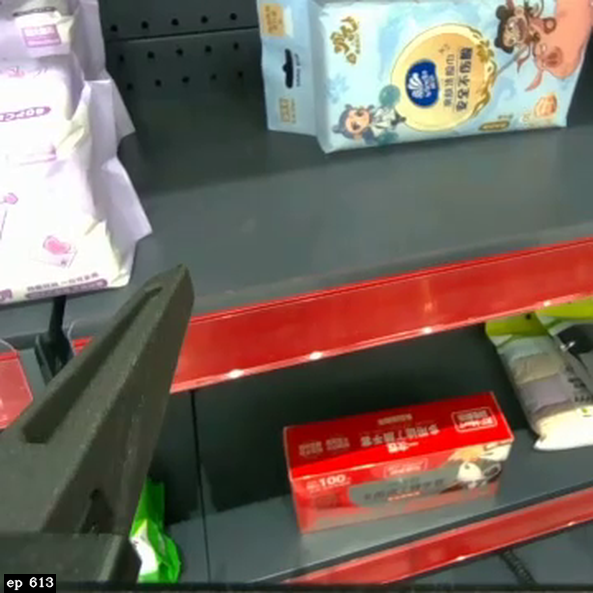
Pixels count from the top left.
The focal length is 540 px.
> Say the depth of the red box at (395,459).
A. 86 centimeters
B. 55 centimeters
B. 55 centimeters
